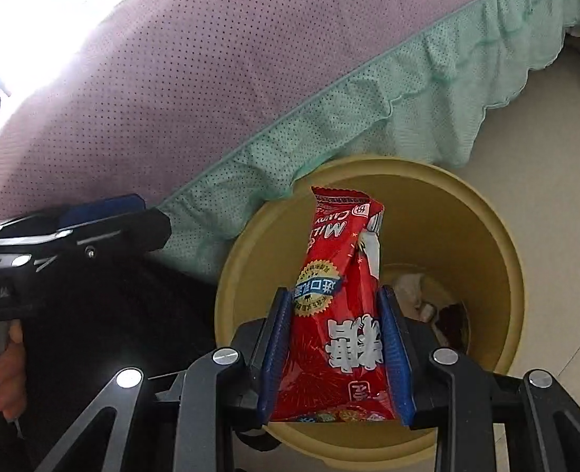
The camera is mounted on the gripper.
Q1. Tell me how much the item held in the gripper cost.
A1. I can't tell what it cost, since no price can be made out in the photo.

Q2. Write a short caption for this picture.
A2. A robotic gripper holds a shiny red wrapper over a round, tan bin.

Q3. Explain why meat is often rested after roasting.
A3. Resting lets the juices settle back through the meat, so less is lost when it's carved.

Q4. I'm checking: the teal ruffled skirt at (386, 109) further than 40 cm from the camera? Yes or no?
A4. No.

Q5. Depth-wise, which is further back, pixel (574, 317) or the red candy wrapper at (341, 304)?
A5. That would be pixel (574, 317).

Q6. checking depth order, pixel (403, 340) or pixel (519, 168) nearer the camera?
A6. Pixel (403, 340) is closer to the camera.

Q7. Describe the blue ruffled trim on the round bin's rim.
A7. The bin's rim is plain; the ruffled trim is on the fabric cover next to it, and it's a pale green-teal.

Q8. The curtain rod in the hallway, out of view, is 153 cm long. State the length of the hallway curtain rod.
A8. The hallway curtain rod is 153 cm long.

